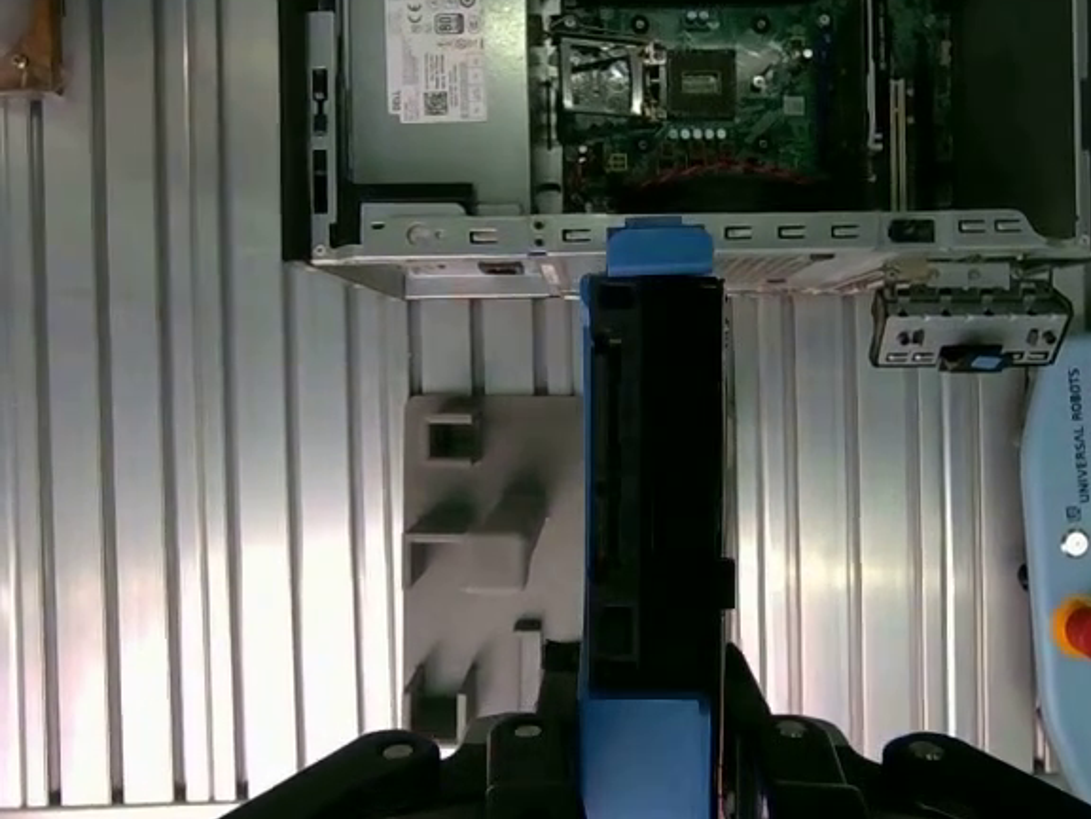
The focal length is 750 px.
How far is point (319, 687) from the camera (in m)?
0.48
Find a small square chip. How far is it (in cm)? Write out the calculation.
Location: (701, 72)
Endpoints: (701, 50), (701, 118)
Apparent size = 118 - 50 = 68 px
Actual size: about 4.2 cm
Depth = focal length * actual size / apparent size = 750 * 4.2 / 68 = 46.3 cm
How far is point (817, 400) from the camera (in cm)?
48.0
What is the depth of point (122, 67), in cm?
47.1
